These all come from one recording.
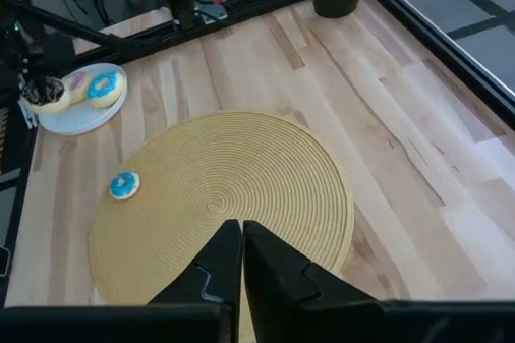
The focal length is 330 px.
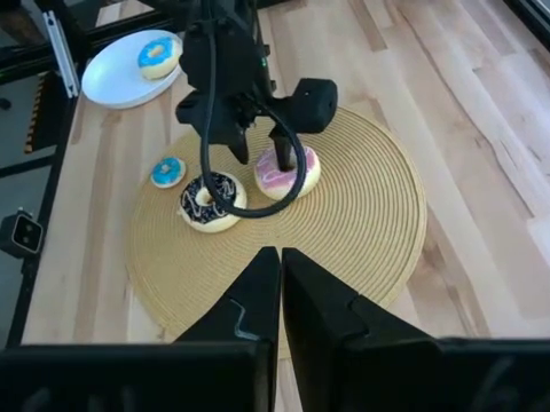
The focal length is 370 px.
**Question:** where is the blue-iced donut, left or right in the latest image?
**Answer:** Left

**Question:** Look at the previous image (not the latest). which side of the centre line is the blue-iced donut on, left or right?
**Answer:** Left

